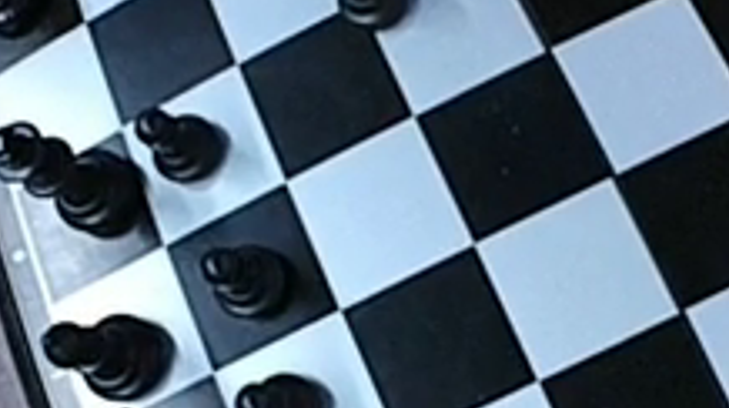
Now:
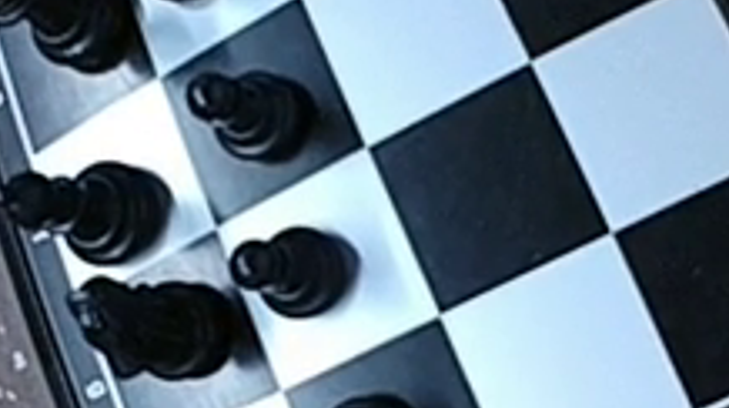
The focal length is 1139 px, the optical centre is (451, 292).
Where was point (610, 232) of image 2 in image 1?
[536, 380]
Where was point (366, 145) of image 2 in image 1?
[340, 308]
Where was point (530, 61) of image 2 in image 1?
[473, 244]
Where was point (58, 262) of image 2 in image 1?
[72, 396]
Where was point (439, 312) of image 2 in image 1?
out of view
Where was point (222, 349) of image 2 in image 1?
out of view
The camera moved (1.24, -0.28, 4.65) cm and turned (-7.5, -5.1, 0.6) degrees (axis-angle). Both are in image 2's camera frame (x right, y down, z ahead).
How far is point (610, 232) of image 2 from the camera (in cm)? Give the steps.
Same point in image 1: (536, 380)
Lens distortion: small
Corrected for the turn = (536, 380) rotated by (7.5, 5.1, -0.6) degrees = (639, 229)
Shift in x = 639 - 610 = 29 px
Pixels from centre = 639 - 451 = 188 px
Depth = (focal length · move right - pixels from centre · move ahead) / shift = (1139 · 1.24 - 188 · 4.65) / 29 = (1412.36 - 874.2) / 29 = 538.16 / 29 = 18.6 cm
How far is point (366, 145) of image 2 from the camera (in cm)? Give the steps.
Same point in image 1: (340, 308)
Lens distortion: small
Corrected for the turn = (340, 308) rotated by (7.5, 5.1, -0.6) degrees = (441, 159)
Shift in x = 441 - 366 = 75 px
Pixels from centre = 441 - 451 = -10 px
Depth = (focal length · move right - pixels from centre · move ahead) / shift = (1139 · 1.24 - (-10) · 4.65) / 75 = (1412.36 - (-46.5)) / 75 = 1458.86 / 75 = 19.5 cm
